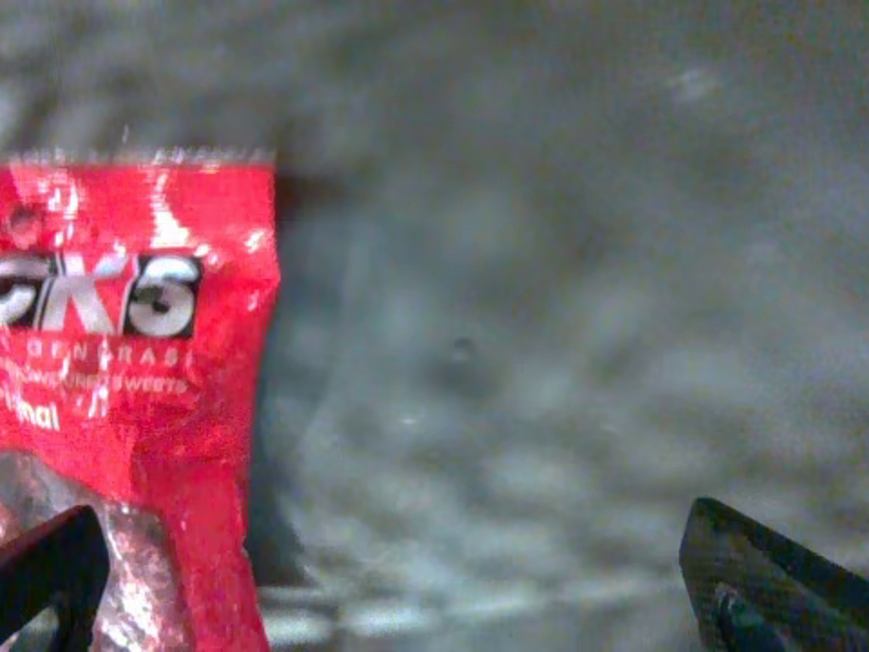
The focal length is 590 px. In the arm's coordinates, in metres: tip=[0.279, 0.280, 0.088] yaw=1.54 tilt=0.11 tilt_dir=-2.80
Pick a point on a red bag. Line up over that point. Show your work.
Red bag: at (47, 296)
Where the gripper would land: (406, 354)
Gap right in the image ~ -0.083 m
Gap up in the image ~ 0.023 m
Image right, in the arm's axes = (cos(yaw), sin(yaw)) = (cos(1.54), sin(1.54)) = (0.031, 1.000)
Image up, in the arm's axes = (-sin(yaw), cos(yaw)) = (-1.000, 0.031)
Move = gap right * image right + gap up * image up = -0.083 * (0.031, 1.000) + 0.023 * (-1.000, 0.031) = (-0.026, -0.082) m
New position = tip + move = (0.279, 0.280) + (-0.026, -0.082) = (0.253, 0.198) m
Length of the move = sqrt((-0.026)**2 + (-0.082)**2) = 0.086 m
Lined up to begin with (within 0.02 m)? 0.086 >= 0.02, so no
